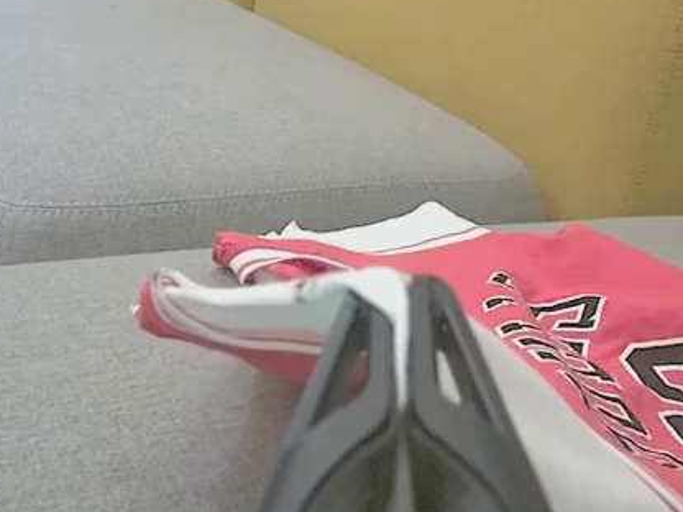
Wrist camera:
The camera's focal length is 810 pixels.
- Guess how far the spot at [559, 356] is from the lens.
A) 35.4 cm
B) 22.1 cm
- A
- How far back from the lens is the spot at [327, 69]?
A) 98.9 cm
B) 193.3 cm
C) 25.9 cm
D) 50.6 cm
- A
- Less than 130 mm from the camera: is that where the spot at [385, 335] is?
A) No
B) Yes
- B
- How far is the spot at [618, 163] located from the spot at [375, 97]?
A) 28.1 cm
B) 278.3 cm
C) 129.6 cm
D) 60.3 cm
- A
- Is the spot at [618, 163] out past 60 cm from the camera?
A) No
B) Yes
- B
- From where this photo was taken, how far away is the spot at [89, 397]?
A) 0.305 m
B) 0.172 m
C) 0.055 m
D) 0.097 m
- A
